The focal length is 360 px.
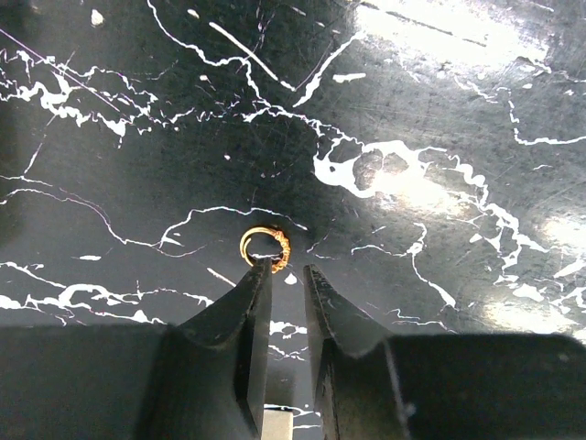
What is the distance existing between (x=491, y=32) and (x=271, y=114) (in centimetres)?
7.9

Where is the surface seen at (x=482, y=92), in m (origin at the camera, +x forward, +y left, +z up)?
(0.126, -0.067, 0.047)

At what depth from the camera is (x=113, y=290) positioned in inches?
6.94

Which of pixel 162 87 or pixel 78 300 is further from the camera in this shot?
pixel 78 300

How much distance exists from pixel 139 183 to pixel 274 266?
68 mm

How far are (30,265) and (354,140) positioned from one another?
0.537 ft

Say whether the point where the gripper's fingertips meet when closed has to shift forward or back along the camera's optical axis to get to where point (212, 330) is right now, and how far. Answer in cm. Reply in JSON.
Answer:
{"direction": "back", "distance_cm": 7.4}

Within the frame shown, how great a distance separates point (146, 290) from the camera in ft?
0.57

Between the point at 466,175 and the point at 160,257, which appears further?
the point at 160,257

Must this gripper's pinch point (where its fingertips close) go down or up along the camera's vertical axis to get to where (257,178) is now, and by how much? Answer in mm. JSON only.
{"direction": "up", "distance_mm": 38}

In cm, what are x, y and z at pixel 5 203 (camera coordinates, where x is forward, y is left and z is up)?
(15.6, 12.8, 0.9)

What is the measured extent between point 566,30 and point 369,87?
0.214 ft

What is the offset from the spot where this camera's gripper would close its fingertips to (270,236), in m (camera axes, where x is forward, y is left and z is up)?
(0.008, 0.009, 0.014)

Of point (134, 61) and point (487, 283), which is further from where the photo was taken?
point (487, 283)

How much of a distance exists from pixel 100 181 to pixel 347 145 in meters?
0.10

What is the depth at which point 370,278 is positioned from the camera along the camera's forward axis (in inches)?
6.52

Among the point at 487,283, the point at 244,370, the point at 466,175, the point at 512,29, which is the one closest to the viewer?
the point at 244,370

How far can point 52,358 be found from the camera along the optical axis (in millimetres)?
33

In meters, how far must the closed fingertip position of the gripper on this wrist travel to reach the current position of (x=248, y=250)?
0.02

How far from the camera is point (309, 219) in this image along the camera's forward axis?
153 mm

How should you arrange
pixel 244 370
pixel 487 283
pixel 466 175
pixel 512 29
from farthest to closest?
pixel 487 283 > pixel 466 175 > pixel 512 29 > pixel 244 370

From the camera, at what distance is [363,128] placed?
0.13m

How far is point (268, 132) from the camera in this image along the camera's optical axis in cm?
13.6

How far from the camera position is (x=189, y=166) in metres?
0.14

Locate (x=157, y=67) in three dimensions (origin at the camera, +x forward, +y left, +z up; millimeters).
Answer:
(127, 49, 56)

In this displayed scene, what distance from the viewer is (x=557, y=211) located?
0.478ft

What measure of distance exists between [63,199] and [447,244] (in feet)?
0.55
